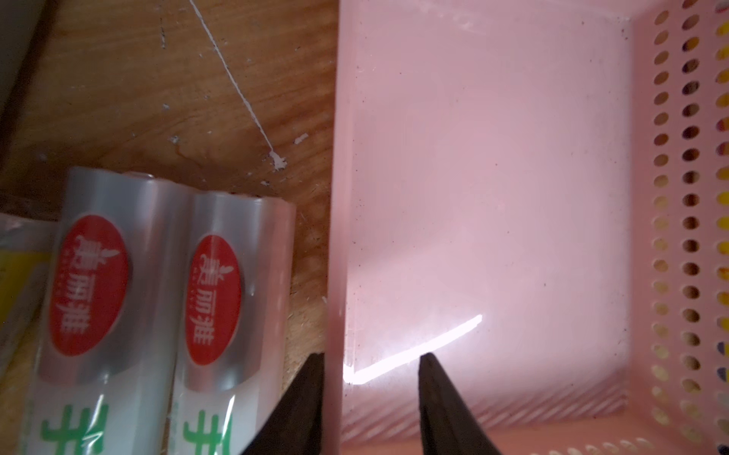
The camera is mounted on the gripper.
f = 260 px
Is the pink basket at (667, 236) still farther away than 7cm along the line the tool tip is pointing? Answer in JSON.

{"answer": true}

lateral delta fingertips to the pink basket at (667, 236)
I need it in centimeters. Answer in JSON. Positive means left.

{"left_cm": -21.5}

